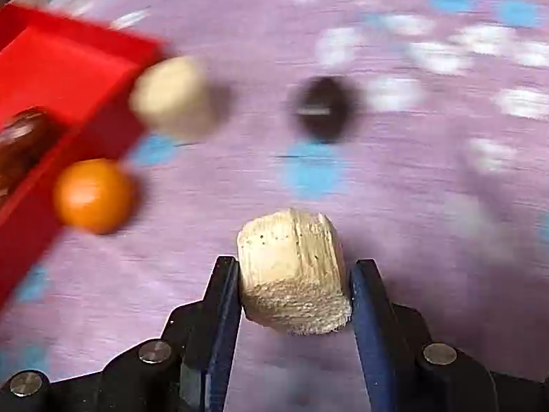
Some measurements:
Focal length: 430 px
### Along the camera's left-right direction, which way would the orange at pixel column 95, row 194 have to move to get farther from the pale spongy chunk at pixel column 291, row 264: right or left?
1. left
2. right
1. left

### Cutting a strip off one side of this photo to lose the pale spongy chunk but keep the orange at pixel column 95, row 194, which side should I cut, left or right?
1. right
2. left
1. right

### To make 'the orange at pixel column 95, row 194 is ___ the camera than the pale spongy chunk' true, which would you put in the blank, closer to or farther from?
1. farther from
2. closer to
1. farther from

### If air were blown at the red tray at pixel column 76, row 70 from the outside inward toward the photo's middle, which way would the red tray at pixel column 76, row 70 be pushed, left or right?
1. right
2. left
1. right

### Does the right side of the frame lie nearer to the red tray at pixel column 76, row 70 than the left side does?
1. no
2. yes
1. no

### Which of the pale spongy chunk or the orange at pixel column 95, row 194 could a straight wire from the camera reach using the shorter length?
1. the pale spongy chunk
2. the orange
1. the pale spongy chunk

